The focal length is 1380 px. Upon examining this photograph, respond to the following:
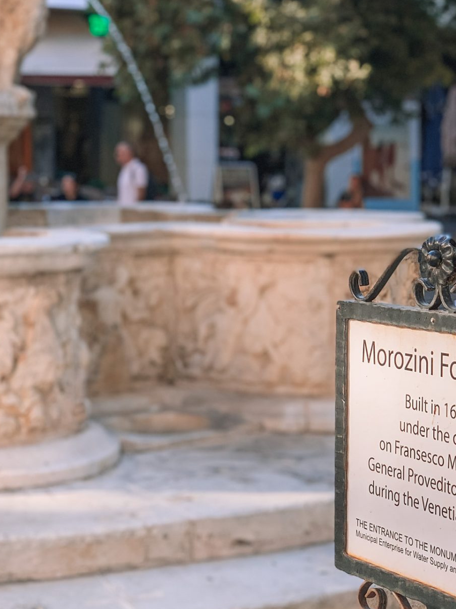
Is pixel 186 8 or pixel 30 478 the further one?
pixel 186 8

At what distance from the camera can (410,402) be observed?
8.48 ft

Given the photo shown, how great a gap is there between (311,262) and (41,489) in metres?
2.08

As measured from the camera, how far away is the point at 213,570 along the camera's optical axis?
16.9ft

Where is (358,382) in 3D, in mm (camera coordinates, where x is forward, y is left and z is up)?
(2724, -258, -154)

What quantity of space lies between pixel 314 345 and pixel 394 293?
13.8ft

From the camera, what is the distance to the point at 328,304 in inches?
281

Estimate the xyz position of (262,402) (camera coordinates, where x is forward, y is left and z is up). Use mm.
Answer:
(7201, -182, -509)

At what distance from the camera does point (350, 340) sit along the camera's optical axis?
2761mm

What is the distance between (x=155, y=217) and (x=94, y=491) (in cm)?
350

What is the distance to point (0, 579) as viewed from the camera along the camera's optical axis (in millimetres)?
4946

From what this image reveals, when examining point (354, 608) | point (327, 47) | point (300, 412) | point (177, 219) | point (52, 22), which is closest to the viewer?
point (354, 608)

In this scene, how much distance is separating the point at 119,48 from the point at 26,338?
14289mm

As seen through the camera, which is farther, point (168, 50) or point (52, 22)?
point (52, 22)

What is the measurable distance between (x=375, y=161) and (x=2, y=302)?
22.9 meters

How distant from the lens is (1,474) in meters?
5.66

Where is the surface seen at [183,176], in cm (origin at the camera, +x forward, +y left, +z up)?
(2522, 82, 232)

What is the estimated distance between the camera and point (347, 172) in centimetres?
2770

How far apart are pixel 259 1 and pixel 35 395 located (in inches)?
489

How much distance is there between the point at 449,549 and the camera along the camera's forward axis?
2.48 m

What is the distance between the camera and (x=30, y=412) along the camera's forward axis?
5.83 m

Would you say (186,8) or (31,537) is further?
(186,8)

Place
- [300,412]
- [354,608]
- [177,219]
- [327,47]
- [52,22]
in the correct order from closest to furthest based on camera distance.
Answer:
[354,608] < [300,412] < [177,219] < [327,47] < [52,22]
